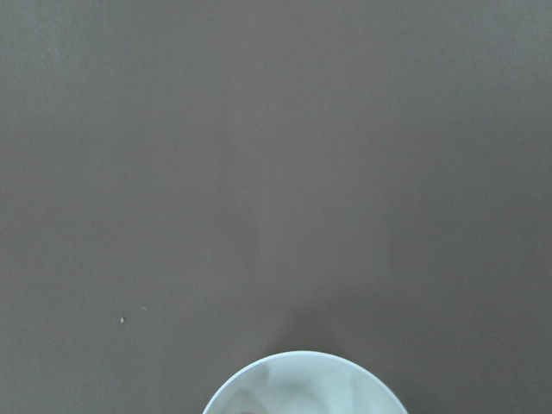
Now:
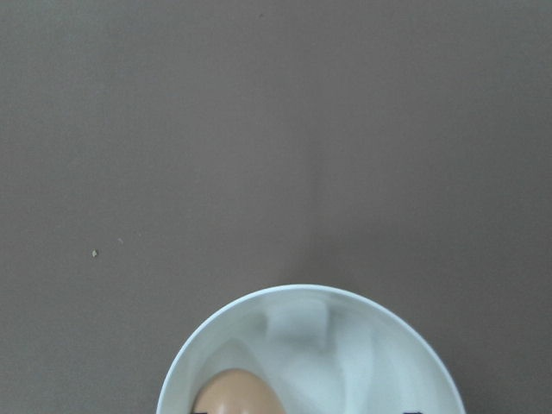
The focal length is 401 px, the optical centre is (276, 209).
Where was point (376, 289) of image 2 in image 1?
[353, 346]
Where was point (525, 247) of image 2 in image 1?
[464, 309]
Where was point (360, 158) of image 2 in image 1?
[337, 242]
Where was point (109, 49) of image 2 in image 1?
[129, 154]
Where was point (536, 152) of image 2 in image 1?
[469, 235]
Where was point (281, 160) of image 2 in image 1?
[275, 245]
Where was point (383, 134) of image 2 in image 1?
[354, 223]
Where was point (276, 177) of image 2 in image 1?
[271, 258]
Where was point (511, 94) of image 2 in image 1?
[449, 191]
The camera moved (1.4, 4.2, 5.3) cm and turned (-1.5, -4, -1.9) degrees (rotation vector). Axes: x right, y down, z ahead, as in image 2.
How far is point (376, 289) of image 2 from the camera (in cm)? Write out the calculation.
In image 1: (353, 346)
Lens distortion: small
With the camera's turn undone = (353, 346) rotated by (1.5, 4, 1.9) degrees = (377, 339)
Disparity in y = 339 - 289 = 50 px
Pixels from centre = 339 - 209 = 130 px
Depth = (focal length × move down - pixels from centre × move ahead) / disparity = (401 × 4.2 - 130 × 5.3) / 50 = (1684.2 - 689) / 50 = 995.2 / 50 = 19.9 cm
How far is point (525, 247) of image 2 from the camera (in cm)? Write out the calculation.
In image 1: (464, 309)
Lens distortion: small
With the camera's turn undone = (464, 309) rotated by (1.5, 4, 1.9) degrees = (495, 308)
Disparity in y = 308 - 247 = 61 px
Pixels from centre = 308 - 209 = 99 px
Depth = (focal length × move down - pixels from centre × move ahead) / disparity = (401 × 4.2 - 99 × 5.3) / 61 = (1684.2 - 524.7) / 61 = 1159.5 / 61 = 19.0 cm
